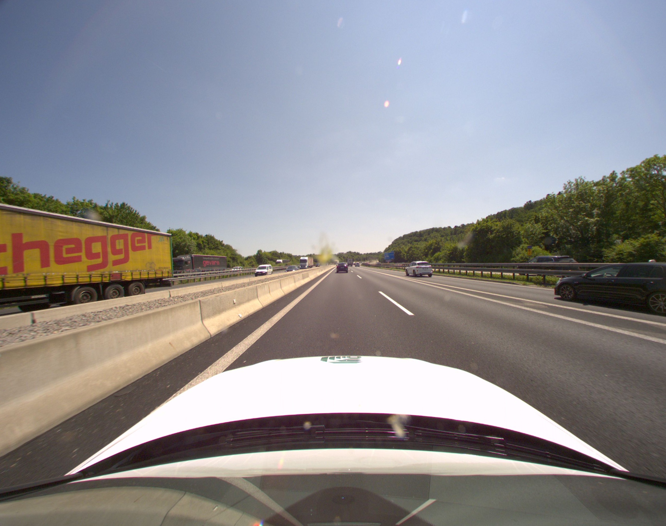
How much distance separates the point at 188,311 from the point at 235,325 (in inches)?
70.0

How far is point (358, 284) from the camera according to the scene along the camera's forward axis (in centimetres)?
1801

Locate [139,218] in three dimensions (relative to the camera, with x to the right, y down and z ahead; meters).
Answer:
(-42.70, -9.07, 53.70)

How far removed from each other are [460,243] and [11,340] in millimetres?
73744

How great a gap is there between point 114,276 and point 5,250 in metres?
4.12

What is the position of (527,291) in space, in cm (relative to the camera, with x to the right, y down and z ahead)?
(951, 147, 1247)

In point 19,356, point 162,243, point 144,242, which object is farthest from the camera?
point 162,243

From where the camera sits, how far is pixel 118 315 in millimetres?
4993

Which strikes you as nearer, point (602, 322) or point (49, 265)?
point (602, 322)

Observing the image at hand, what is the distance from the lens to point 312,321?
6.52 m

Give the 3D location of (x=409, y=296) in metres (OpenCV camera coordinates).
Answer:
(3.28, 1.57, 11.37)

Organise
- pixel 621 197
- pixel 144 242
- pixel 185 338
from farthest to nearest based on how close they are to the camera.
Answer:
1. pixel 621 197
2. pixel 144 242
3. pixel 185 338

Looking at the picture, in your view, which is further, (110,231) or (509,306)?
(110,231)

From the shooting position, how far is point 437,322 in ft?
20.8

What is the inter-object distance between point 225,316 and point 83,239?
393 inches

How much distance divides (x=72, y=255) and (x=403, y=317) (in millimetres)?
13643

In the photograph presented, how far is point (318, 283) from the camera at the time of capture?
1920cm

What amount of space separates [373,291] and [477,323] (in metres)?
7.49

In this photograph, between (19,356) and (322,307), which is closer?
(19,356)

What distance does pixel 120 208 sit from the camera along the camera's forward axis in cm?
4860

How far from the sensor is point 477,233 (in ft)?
164

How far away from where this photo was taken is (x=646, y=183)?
4428cm

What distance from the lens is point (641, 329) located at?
17.7 feet
